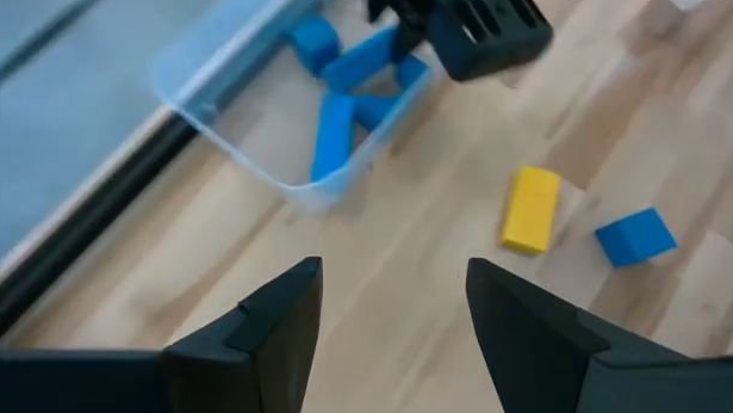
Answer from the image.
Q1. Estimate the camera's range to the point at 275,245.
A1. 28.7 cm

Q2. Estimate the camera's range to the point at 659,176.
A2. 30.2 cm

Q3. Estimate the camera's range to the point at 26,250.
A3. 27.6 cm

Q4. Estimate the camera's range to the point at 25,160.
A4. 134.1 cm

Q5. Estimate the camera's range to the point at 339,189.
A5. 28.4 cm

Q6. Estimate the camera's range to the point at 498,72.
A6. 18.7 cm

